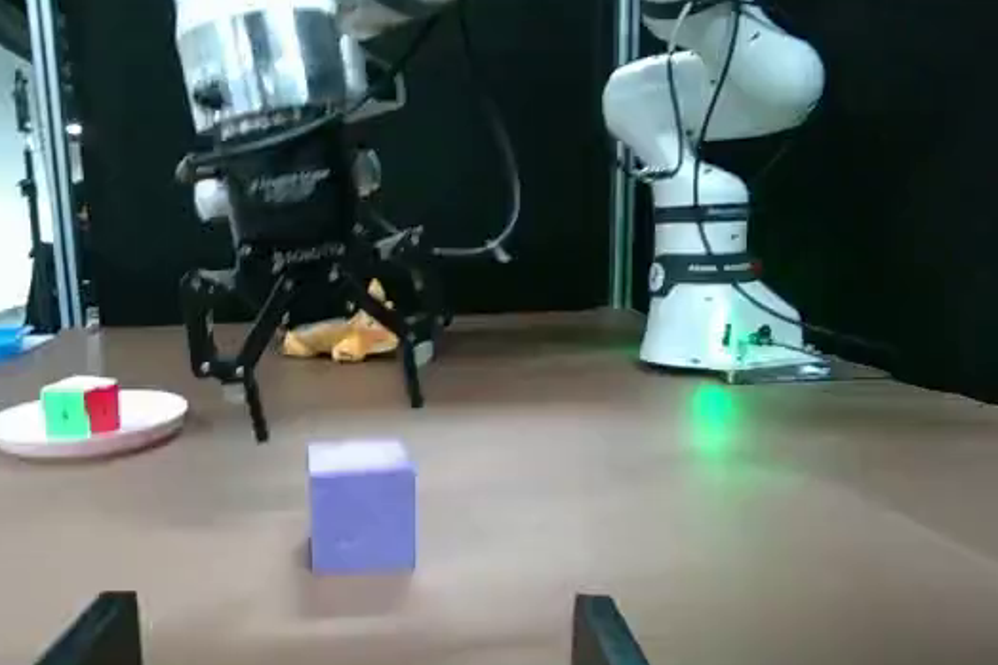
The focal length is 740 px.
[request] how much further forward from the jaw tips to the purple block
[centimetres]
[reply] 25.3 cm
